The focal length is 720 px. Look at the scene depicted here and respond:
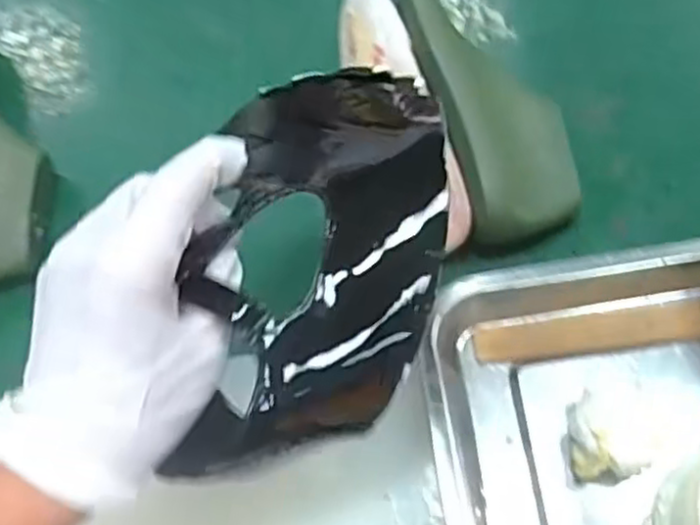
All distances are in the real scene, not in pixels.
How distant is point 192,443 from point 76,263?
80mm

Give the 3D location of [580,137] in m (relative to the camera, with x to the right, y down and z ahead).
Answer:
(0.171, -0.089, 0.526)

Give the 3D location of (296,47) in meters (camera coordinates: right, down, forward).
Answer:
(-0.033, -0.160, 0.616)

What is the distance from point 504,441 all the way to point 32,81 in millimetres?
437

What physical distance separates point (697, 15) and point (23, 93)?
20.11 inches

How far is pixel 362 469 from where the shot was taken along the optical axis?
1.280 ft

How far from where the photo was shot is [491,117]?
0.482 metres

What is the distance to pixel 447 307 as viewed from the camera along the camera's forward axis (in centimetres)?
41.8

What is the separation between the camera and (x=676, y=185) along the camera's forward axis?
499mm

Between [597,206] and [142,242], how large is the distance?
334 millimetres

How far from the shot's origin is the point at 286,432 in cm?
31.5

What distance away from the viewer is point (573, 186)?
486 millimetres

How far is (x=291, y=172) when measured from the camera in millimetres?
358

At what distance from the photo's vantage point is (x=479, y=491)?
377mm

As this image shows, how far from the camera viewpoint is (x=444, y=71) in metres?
0.489

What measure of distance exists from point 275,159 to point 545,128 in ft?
0.701

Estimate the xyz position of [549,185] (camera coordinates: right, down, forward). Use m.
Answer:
(0.136, -0.050, 0.480)
